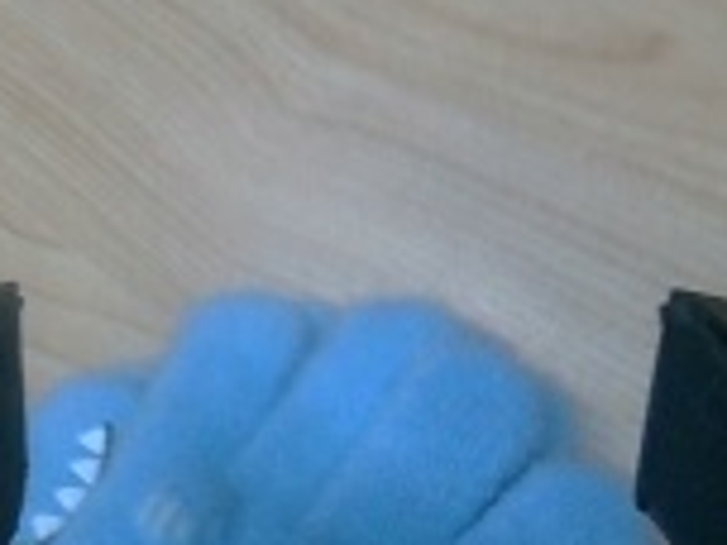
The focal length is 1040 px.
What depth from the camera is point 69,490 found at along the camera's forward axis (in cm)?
14.8

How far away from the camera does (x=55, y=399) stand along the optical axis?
0.536ft

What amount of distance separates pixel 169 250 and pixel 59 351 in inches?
1.06

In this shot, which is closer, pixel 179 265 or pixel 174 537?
pixel 174 537

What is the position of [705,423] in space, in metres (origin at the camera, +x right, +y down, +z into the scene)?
(0.030, 0.013, 0.096)

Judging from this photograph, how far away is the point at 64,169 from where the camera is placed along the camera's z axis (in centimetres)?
19.9

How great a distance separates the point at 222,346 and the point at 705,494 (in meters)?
0.082

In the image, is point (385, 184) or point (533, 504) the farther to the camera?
point (385, 184)

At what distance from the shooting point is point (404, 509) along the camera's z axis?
0.141m

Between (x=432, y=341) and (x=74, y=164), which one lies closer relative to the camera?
(x=432, y=341)

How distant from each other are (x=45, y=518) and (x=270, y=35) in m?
0.109

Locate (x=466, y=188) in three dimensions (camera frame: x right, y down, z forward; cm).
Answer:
(1.7, -1.4, 18.5)

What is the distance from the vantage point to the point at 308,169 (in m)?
0.192

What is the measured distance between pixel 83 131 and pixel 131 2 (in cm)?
3.5

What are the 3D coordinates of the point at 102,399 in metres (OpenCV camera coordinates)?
(-0.041, 0.020, 0.160)

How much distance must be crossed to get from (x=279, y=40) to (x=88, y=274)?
6.2cm

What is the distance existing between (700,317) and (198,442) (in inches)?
2.99

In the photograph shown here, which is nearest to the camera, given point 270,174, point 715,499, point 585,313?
point 715,499

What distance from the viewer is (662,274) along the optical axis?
0.563 ft

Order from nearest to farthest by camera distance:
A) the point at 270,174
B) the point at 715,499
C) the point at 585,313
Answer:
the point at 715,499
the point at 585,313
the point at 270,174

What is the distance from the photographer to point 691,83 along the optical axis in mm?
191

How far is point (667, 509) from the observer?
0.332 ft

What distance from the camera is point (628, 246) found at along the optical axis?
0.175 metres
